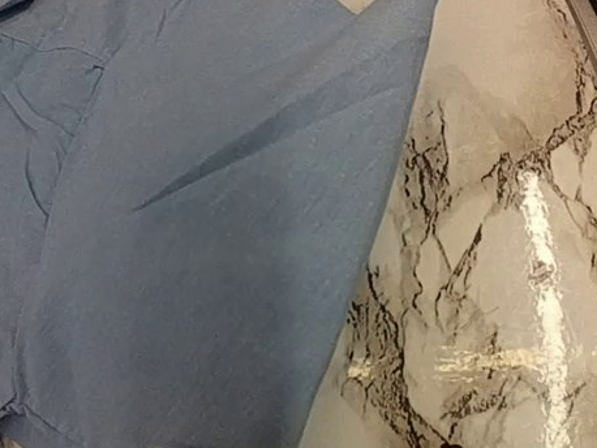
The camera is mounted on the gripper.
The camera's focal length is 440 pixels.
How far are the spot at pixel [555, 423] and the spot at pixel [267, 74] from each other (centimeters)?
14.1 centimeters
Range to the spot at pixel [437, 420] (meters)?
0.104 meters
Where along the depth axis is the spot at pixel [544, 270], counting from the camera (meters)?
0.110 meters
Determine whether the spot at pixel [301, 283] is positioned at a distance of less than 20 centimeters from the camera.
Yes
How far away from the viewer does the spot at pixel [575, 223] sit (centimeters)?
11.2 centimeters
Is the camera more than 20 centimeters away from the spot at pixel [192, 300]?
No
